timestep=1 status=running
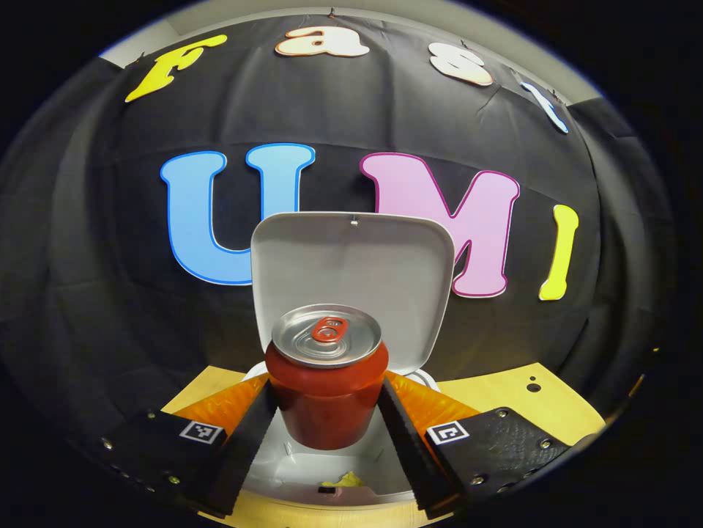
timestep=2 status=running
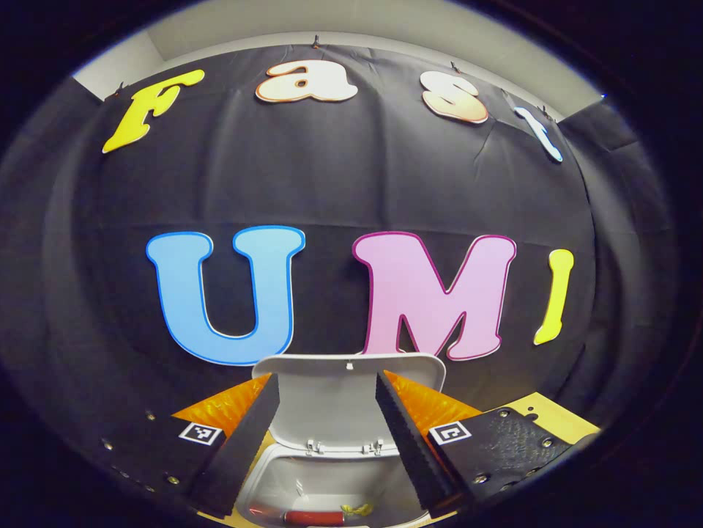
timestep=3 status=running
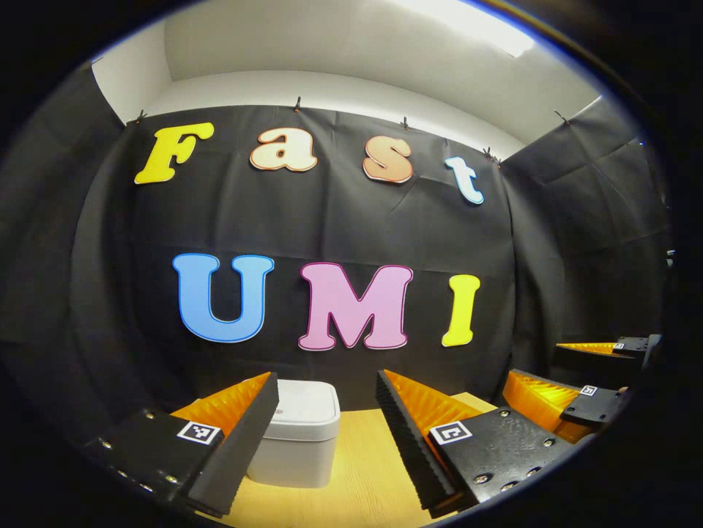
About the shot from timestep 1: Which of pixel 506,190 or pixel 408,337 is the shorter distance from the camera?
Pixel 408,337
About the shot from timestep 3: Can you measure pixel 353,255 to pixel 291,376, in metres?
0.490 m
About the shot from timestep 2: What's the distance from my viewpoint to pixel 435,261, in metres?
0.426 m
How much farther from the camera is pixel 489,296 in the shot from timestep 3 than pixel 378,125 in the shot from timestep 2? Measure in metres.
0.397 m
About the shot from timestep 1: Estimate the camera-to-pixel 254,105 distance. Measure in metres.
0.359 m
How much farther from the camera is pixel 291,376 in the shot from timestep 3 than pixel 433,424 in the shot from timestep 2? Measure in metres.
0.583 m
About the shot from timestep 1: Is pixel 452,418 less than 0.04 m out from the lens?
No
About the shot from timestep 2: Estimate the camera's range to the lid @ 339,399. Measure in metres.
0.197 m
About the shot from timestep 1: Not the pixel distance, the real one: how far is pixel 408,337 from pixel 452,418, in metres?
0.162 m
